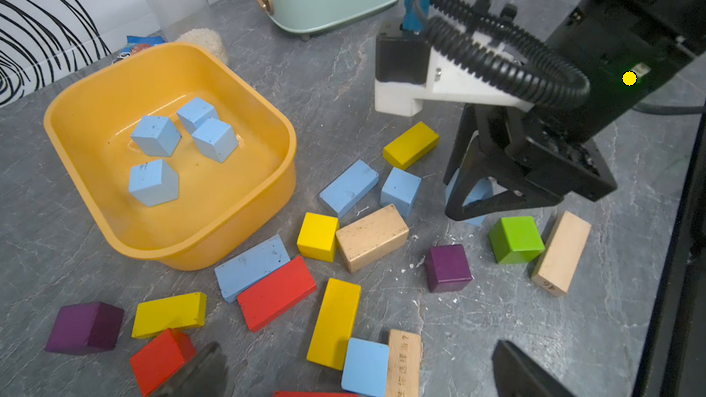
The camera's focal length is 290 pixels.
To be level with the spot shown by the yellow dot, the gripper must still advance 8.1cm.
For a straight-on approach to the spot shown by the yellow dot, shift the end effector 12.9cm to the right and 6.8cm up.
